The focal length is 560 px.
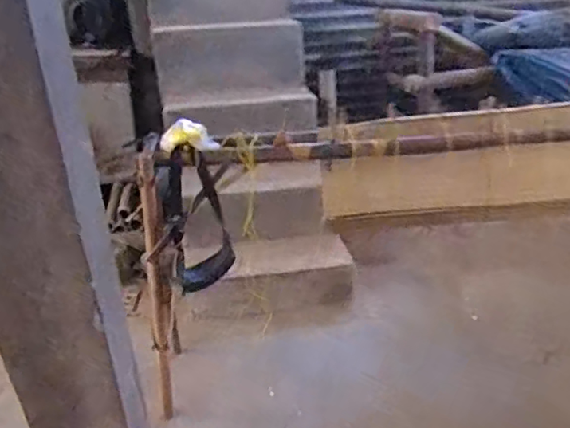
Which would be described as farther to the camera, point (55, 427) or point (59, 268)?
point (55, 427)

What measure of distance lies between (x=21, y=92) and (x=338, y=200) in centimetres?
108.5

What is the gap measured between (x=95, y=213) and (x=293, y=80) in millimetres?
1928

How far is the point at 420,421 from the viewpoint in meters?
1.562

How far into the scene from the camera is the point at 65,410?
1146mm

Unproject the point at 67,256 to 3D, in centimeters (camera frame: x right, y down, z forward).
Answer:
(-40.0, 8.2, 102.3)

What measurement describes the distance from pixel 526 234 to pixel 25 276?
6.798 feet

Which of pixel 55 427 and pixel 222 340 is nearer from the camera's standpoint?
pixel 55 427

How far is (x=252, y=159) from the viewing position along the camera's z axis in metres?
1.677

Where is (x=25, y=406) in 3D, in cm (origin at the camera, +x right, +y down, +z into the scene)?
(-54.7, 40.7, 113.0)

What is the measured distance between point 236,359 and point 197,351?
0.539 ft

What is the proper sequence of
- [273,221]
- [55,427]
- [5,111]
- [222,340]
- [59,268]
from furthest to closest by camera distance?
[273,221] > [222,340] > [55,427] > [59,268] > [5,111]

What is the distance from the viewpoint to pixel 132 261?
2.571 metres

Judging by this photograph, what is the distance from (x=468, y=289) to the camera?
254.7cm

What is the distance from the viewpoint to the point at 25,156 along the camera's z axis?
951 millimetres

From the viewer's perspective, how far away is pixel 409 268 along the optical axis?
8.741 ft

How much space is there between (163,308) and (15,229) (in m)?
0.843

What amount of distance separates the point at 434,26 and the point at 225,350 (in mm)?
1727

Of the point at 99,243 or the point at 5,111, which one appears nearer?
the point at 5,111

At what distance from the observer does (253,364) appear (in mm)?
2015

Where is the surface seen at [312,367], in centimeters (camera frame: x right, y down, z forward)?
(9.8, 55.4, 194.5)

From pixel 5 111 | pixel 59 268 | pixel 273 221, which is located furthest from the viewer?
pixel 273 221

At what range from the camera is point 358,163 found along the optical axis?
5.811 feet
